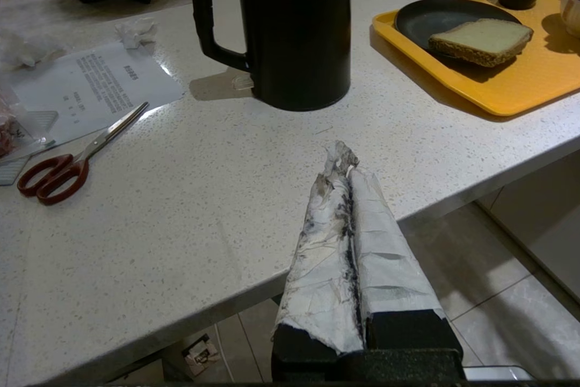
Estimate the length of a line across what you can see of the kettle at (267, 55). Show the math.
Actual size ≈ 17.1 cm
Opposite edges: (206, 55), (349, 55)
Size in pixels = 349 - 206 = 143 px
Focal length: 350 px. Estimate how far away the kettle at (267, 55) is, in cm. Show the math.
Distance from the camera = focal length · actual size / size in pixels = 350 · 17.1 / 143 = 41.9 cm
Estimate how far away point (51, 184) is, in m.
0.369
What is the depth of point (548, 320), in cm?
109.4
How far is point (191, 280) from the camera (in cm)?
30.5
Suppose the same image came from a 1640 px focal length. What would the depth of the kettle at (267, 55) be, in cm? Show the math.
Distance from the camera = focal length · actual size / size in pixels = 1640 · 17.1 / 143 = 196.1 cm
